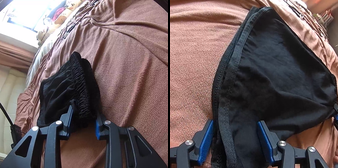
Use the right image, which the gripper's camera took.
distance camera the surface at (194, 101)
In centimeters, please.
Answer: 9.6 centimeters.
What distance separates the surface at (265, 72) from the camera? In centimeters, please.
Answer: 14.9 centimeters.
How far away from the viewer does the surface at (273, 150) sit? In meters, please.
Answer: 0.069 meters.
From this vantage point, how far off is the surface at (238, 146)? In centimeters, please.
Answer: 9.9 centimeters.
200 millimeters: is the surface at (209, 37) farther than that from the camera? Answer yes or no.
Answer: No.
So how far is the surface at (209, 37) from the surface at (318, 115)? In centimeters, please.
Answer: 21.7 centimeters.
